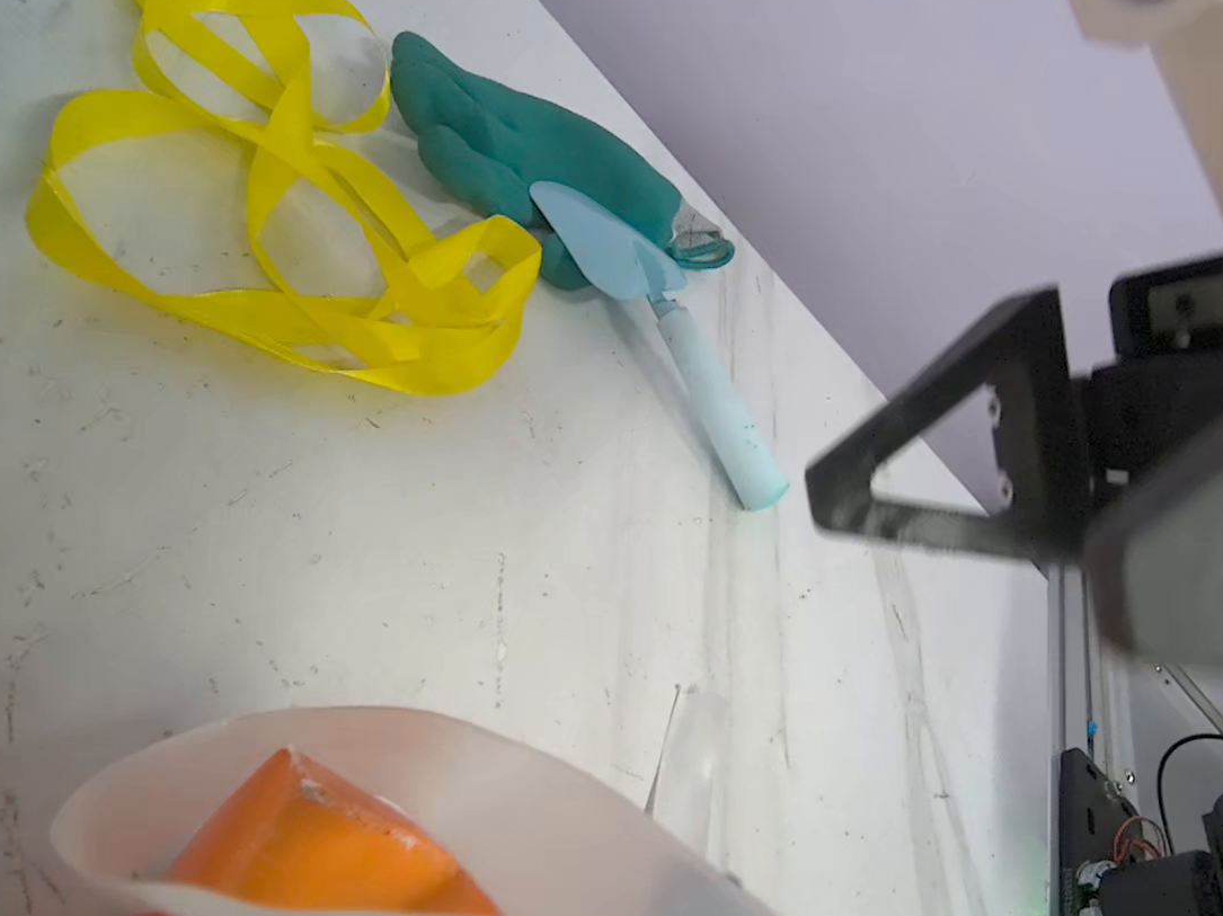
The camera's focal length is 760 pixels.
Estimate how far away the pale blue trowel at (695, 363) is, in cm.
38.8
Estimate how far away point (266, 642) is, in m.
0.219
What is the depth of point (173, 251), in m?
0.256
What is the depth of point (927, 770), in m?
0.387
